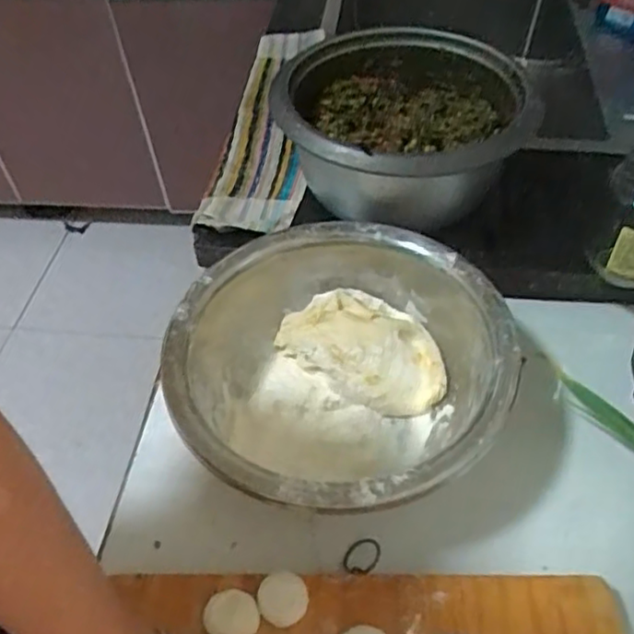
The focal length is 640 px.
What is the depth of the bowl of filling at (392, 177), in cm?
64.1
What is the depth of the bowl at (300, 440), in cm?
53.7
